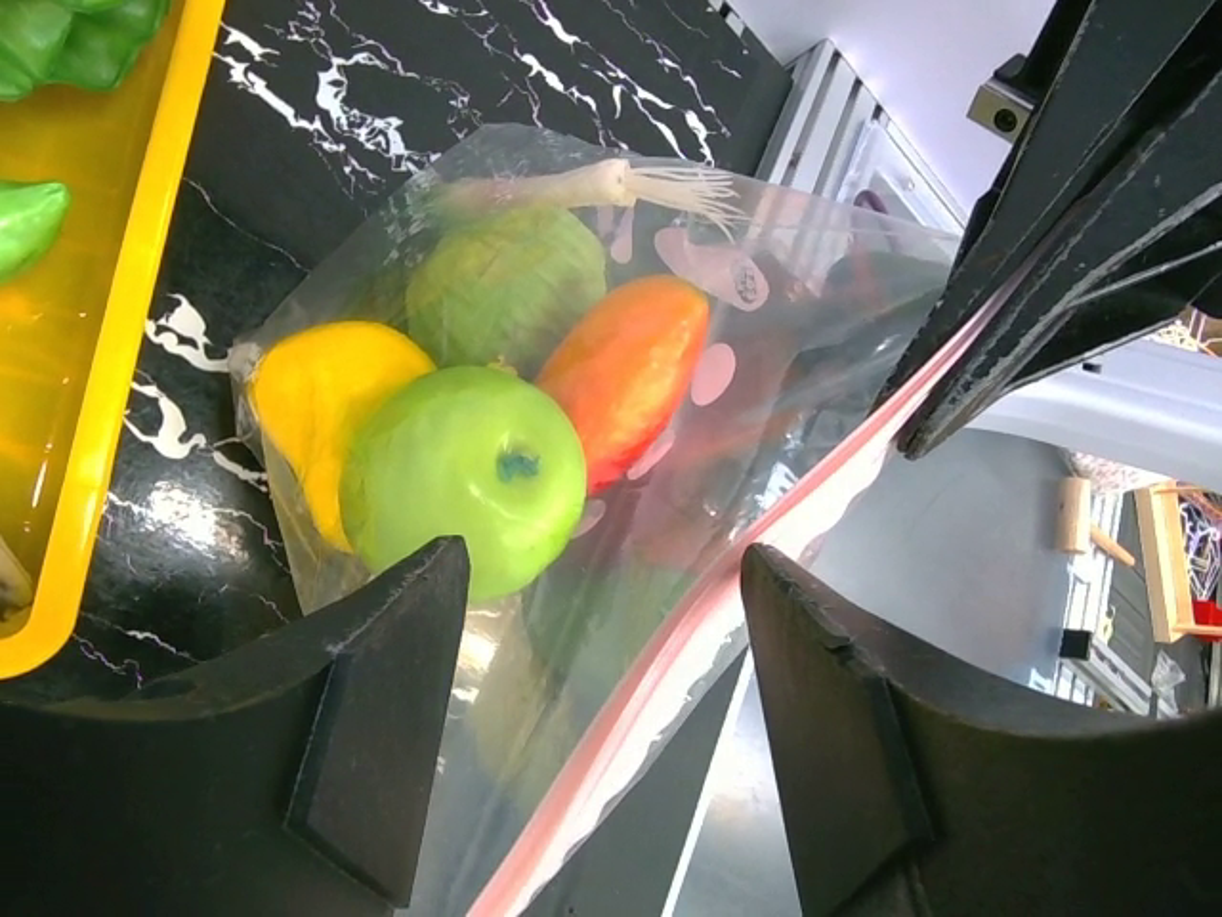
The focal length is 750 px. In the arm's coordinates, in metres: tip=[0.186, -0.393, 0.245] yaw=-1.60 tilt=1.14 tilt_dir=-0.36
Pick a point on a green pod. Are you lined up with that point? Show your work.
Green pod: at (31, 209)
Where the gripper would land if lowered straight down: (315, 576)
Gap right in the picture: about -0.115 m
Gap up in the picture: about 0.121 m
Picture right, in the arm's axes = (cos(yaw), sin(yaw)) = (cos(-1.60), sin(-1.60)) = (-0.029, -1.000)
Picture up, in the arm's axes = (-sin(yaw), cos(yaw)) = (1.000, -0.029)
Move = gap right * picture right + gap up * picture up = -0.115 * (-0.029, -1.000) + 0.121 * (1.000, -0.029) = (0.124, 0.111) m
Target = tip + move = (0.186, -0.393) + (0.124, 0.111) = (0.310, -0.282) m
Length of the move = sqrt(0.124^2 + 0.111^2) = 0.166 m
Lined up (within 0.02 m)? 0.166 >= 0.02, so no
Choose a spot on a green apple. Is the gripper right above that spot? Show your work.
Green apple: at (468, 453)
Where the gripper would land if lowered straight down: (315, 576)
Gap right in the picture: about 0.005 m
Gap up in the picture: about 0.034 m
Picture right, in the arm's axes = (cos(yaw), sin(yaw)) = (cos(-1.60), sin(-1.60)) = (-0.029, -1.000)
Picture up, in the arm's axes = (-sin(yaw), cos(yaw)) = (1.000, -0.029)
Move = gap right * picture right + gap up * picture up = 0.005 * (-0.029, -1.000) + 0.034 * (1.000, -0.029) = (0.034, -0.006) m
Target = tip + move = (0.186, -0.393) + (0.034, -0.006) = (0.220, -0.399) m
Length of the move = sqrt(0.034^2 + (-0.006)^2) = 0.035 m
Lined up (within 0.02 m)? 0.035 >= 0.02, so no
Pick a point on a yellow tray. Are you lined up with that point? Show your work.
Yellow tray: at (117, 144)
Where the gripper would land if lowered straight down: (315, 576)
Gap right in the picture: about -0.095 m
Gap up in the picture: about 0.173 m
Picture right, in the arm's axes = (cos(yaw), sin(yaw)) = (cos(-1.60), sin(-1.60)) = (-0.029, -1.000)
Picture up, in the arm's axes = (-sin(yaw), cos(yaw)) = (1.000, -0.029)
Move = gap right * picture right + gap up * picture up = -0.095 * (-0.029, -1.000) + 0.173 * (1.000, -0.029) = (0.176, 0.090) m
Target = tip + move = (0.186, -0.393) + (0.176, 0.090) = (0.362, -0.303) m
Length of the move = sqrt(0.176^2 + 0.090^2) = 0.198 m
Lined up (within 0.02 m)? 0.198 >= 0.02, so no
